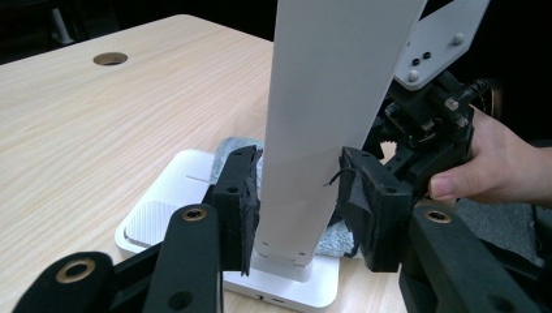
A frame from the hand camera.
From the lens, the spot at (142, 115) is about 34.5 cm away.
The distance from the camera to the spot at (234, 74) is 44.8 cm.
The estimated distance from the spot at (234, 74) to the spot at (290, 110) is 37.5 cm.
From the viewpoint, the spot at (283, 277) is farther than the spot at (134, 279) by approximately 13.8 cm.
The straight-line distance between the spot at (283, 277) and the spot at (27, 222) is 21.0 cm.
